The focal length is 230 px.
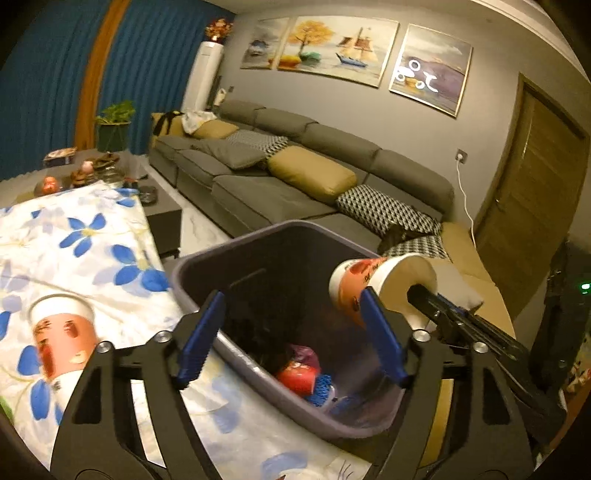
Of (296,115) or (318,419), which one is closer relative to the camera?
(318,419)

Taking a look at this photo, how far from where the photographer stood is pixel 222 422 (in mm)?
121

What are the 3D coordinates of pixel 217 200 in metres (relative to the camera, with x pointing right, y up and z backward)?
(-0.480, 0.222, -1.368)

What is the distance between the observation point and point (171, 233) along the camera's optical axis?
0.861 meters

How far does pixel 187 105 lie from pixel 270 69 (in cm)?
124.0

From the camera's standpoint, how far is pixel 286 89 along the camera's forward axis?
203.5cm

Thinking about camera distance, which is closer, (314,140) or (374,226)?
(374,226)

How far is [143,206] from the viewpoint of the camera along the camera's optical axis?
75.8cm

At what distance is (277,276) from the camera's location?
13.52 inches

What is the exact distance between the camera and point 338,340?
339 millimetres

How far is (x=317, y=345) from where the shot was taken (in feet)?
1.204

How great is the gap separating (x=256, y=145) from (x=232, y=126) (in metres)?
0.568

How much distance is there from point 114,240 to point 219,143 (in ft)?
5.478

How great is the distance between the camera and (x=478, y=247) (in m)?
1.378

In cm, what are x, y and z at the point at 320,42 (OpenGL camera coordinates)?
(28.1, 195.6, -164.5)

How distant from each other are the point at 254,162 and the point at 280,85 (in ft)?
3.838

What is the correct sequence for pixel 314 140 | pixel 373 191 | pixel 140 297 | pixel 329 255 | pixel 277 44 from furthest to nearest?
pixel 277 44
pixel 314 140
pixel 373 191
pixel 329 255
pixel 140 297

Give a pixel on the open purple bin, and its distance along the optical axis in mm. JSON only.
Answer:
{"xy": [236, 251], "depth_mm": 258}
